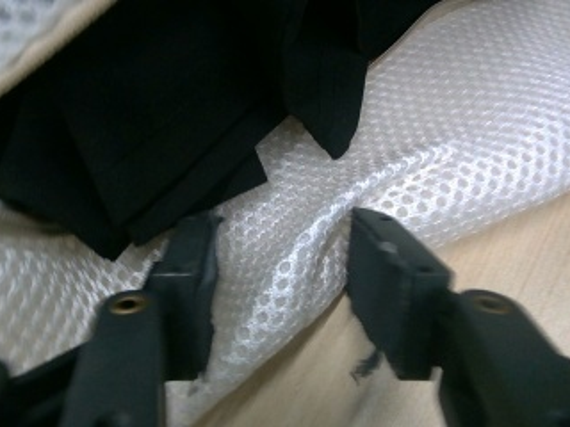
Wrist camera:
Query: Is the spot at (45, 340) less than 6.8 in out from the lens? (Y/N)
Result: Y
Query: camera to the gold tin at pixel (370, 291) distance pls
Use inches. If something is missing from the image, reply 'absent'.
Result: absent
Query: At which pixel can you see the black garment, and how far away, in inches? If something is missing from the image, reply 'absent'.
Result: (170, 107), 4.4 in
